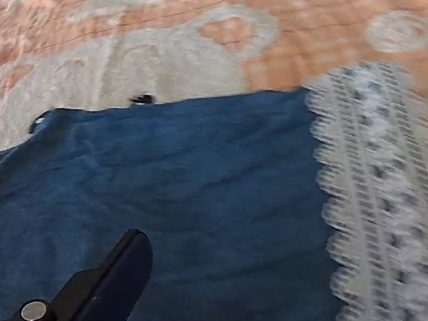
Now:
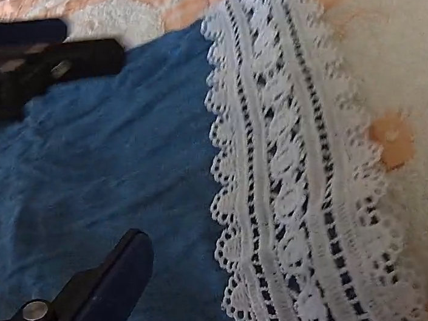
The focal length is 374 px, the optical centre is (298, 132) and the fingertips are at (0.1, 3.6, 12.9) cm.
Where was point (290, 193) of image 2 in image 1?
[415, 284]
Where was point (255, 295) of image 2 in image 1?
out of view
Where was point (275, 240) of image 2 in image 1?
out of view
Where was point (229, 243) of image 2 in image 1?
out of view
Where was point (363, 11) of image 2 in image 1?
out of view
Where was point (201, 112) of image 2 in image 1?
[312, 190]
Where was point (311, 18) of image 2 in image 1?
[423, 119]
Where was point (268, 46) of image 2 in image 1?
[383, 139]
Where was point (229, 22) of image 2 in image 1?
[337, 102]
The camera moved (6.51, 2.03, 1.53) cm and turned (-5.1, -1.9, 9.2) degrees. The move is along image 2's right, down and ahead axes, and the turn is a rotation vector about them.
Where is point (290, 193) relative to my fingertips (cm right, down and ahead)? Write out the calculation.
Match in image 1: (415, 284)
Lens distortion: too large to triangulate
Depth by eye ≈ 13.0 cm
Right of the camera = (x − centre x) × depth ÷ focal length = (290 − 298) × 13.0 ÷ 374 = -0.3 cm
Down from the camera = (y − centre y) × depth ÷ focal length = (193 − 132) × 13.0 ÷ 374 = 2.1 cm
Offset = (right, down, depth) − fingertips = (-0.3, 2.1, 13.0) − (0.1, 3.6, 12.9) = (-0.4, -1.5, 0.1) cm
Would the fingertips close on that exact spot? maybe
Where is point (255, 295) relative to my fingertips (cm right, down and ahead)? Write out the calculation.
Match in image 1: out of view, so can't triangulate
Depth by eye ≈ 11.9 cm
Right of the camera ≈ -1.5 cm
Down from the camera ≈ 5.6 cm
Offset = (right, down, depth) − fingertips = (-1.5, 5.6, 11.9) − (0.1, 3.6, 12.9) = (-1.6, 2.0, -1.0) cm
Would the fingertips close on that exact spot? maybe
